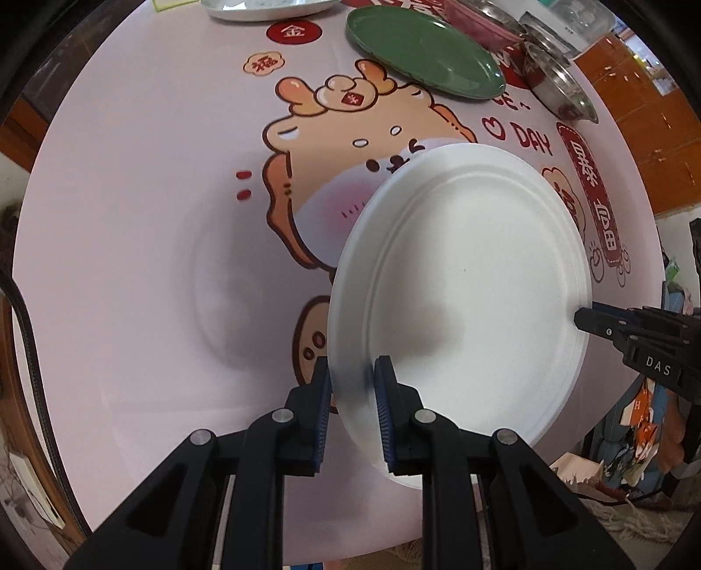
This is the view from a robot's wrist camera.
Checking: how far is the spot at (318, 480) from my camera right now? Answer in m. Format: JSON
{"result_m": 0.139}
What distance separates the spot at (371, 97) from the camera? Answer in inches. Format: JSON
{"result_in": 6.6}
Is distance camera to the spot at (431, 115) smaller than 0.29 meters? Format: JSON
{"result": true}
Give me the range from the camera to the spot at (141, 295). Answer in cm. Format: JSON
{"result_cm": 12.8}
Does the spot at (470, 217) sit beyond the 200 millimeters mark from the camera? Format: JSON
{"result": false}
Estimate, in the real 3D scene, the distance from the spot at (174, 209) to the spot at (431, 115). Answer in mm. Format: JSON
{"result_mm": 202}
